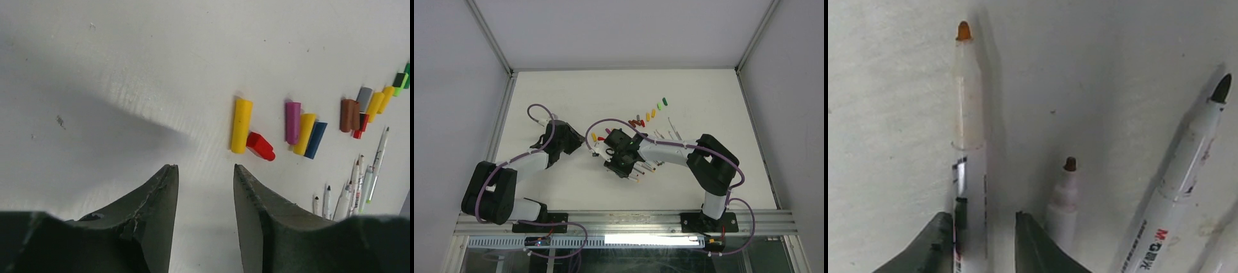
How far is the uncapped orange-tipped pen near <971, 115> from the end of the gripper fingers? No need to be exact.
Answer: 35mm
